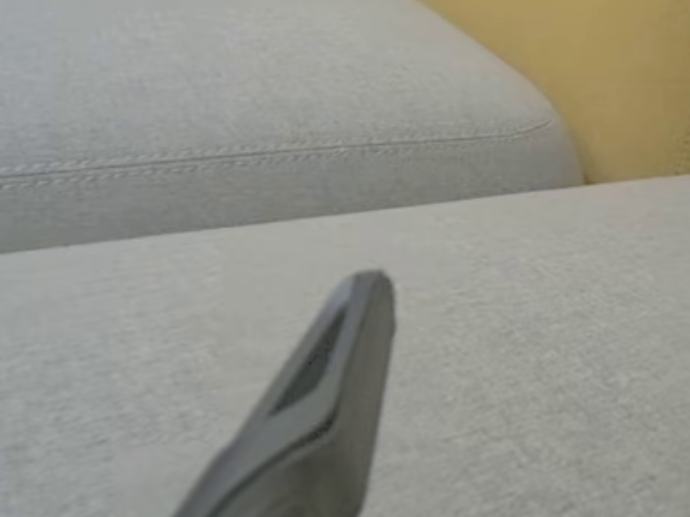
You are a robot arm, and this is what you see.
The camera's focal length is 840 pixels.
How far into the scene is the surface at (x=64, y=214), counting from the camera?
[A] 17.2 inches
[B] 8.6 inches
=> A
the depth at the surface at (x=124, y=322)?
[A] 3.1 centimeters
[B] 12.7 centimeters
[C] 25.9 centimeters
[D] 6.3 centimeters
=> C
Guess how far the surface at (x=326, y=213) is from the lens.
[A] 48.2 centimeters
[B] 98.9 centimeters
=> A
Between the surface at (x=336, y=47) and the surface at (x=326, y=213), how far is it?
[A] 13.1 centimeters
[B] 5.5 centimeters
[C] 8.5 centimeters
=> A
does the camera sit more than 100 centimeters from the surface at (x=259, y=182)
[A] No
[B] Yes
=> A
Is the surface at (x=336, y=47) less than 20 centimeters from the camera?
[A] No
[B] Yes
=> A
